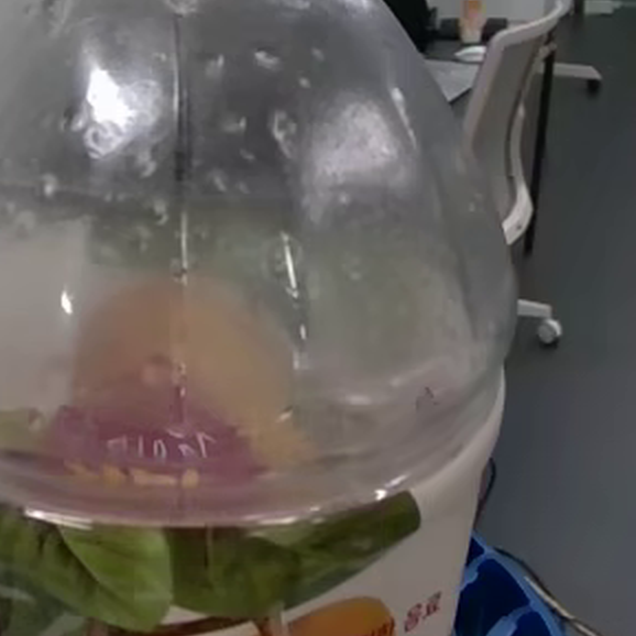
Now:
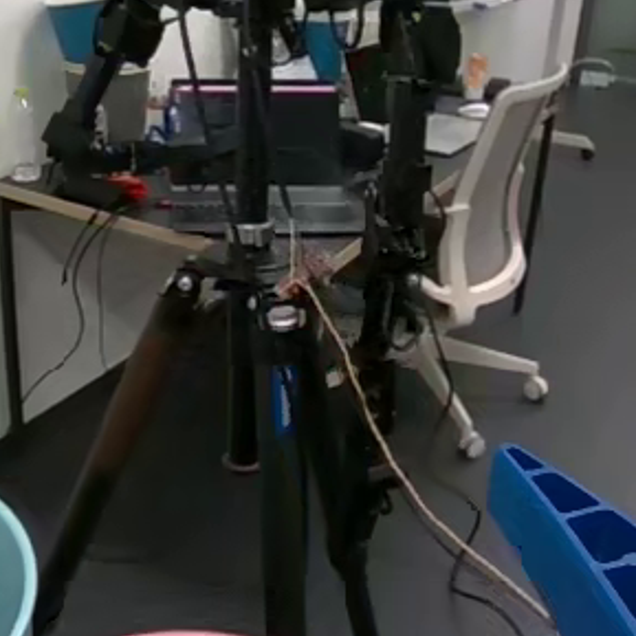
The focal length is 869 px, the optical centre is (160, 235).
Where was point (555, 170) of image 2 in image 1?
[560, 107]
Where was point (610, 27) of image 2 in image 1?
out of view
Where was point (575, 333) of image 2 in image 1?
[587, 272]
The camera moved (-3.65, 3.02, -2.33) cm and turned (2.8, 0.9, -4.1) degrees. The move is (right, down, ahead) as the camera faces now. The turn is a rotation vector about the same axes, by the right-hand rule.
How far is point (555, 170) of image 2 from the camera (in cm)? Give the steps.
Match in image 1: (560, 107)
Lens distortion: small
Without the rotation = (560, 107) rotated by (-2.8, -0.9, 4.1) degrees = (548, 179)
Parallax in y = 179 − 170 = 9 px, too small to triangulate
Depth ≈ 432.2 cm
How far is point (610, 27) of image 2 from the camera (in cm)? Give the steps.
Match in image 1: out of view, so can't triangulate
Depth ≈ 609.6 cm
